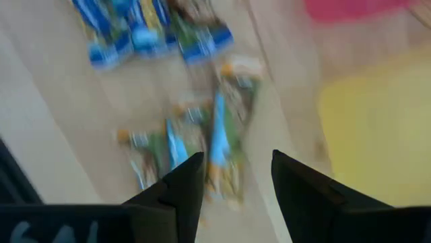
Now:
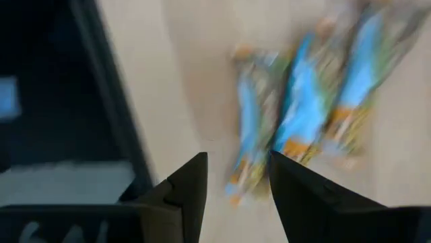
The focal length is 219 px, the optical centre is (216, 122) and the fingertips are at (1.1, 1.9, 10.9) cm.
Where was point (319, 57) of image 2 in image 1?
[184, 131]
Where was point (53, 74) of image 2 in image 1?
out of view
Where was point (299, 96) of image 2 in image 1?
[179, 161]
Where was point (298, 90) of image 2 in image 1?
[177, 157]
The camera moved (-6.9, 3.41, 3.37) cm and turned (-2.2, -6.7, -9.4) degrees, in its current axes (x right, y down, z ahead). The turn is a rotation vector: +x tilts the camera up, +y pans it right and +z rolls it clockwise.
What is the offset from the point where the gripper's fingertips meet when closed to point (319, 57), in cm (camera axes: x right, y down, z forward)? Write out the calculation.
Match in image 1: (184, 131)
Lens distortion: small
Corrected for the turn = (184, 131) rotated by (2.2, 6.7, 9.4) degrees = (209, 119)
Shift in x = 209 − 319 = -110 px
Pixels from centre = 209 − 216 = -7 px
Depth = (focal length × move right − pixels from centre × move ahead) ÷ shift = (219 × (-6.9) − (-7) × 3.37) ÷ (-110) = (-1511.1 − (-23.59)) ÷ (-110) = -1487.51 ÷ (-110) = 13.5 cm
Right of the camera = (x − centre x) × depth ÷ focal length = (319 − 216) × 13.5 ÷ 219 = 6.3 cm
Down from the camera = (y − centre y) × depth ÷ focal length = (57 − 122) × 13.5 ÷ 219 = -4.0 cm
Offset = (right, down, depth) − fingertips = (6.3, -4.0, 13.5) − (1.1, 1.9, 10.9) = (5.2, -5.9, 2.6) cm
Would closing now pinch that exact spot? no
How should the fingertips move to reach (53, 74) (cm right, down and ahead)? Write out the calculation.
Match in image 1: out of view, so can't triangulate
Depth ≈ 15.7 cm
Right of the camera ≈ -11.9 cm
Down from the camera ≈ -3.5 cm
Offset = (right, down, depth) − fingertips = (-11.9, -3.5, 15.7) − (1.1, 1.9, 10.9) = (-13.0, -5.4, 4.8) cm
Would closing now pinch that exact spot? no
